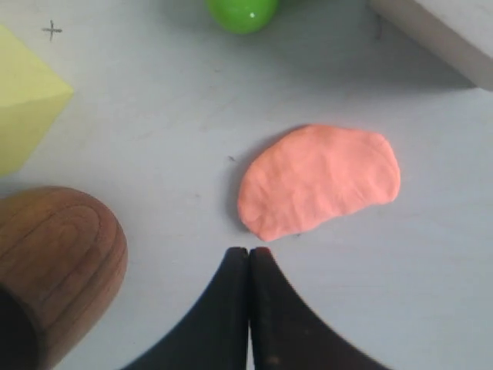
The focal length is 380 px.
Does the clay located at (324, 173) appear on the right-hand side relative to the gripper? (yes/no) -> Yes.
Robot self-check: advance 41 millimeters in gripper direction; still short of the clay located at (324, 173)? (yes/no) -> Yes.
